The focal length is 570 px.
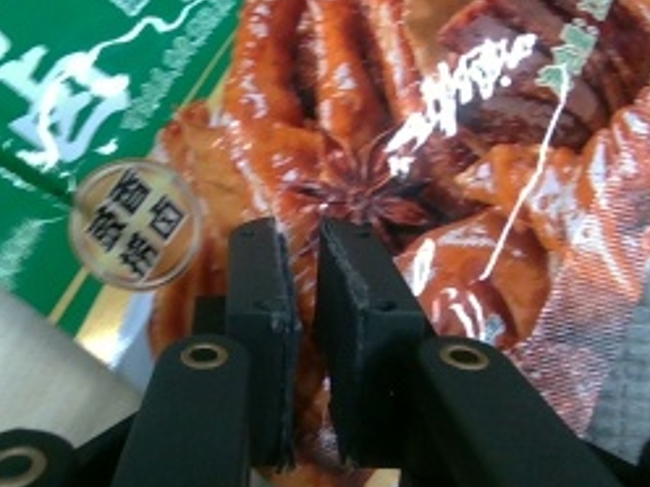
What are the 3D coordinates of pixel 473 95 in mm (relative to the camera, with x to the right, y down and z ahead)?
(31, -32, 127)

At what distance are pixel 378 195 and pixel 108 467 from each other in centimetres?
7.6

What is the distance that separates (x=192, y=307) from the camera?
10.9 centimetres

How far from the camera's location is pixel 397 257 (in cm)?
11.8

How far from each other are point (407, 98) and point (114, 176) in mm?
63

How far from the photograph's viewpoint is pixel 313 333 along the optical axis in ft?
0.317

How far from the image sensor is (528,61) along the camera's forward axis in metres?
0.133

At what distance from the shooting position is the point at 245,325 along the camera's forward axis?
0.244 ft

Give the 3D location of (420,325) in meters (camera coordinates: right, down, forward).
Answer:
(0.012, 0.011, 0.077)

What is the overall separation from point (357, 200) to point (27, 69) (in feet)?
0.240

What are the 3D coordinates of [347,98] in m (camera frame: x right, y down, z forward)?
(0.004, -0.031, 0.121)

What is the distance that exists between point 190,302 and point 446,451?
6.1 cm

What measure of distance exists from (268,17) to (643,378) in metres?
0.155

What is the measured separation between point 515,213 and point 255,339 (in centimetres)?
7.1

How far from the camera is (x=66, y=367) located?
109mm

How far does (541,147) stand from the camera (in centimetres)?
12.9

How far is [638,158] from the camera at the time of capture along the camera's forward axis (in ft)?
0.445

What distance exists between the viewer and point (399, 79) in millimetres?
124

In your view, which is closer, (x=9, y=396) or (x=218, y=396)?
(x=218, y=396)

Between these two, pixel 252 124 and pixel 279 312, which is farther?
pixel 252 124
